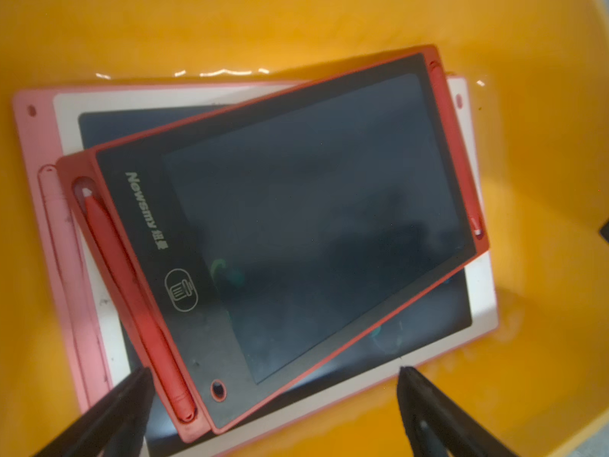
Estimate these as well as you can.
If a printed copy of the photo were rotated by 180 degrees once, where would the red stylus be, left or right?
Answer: Right.
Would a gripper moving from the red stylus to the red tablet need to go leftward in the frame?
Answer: No.
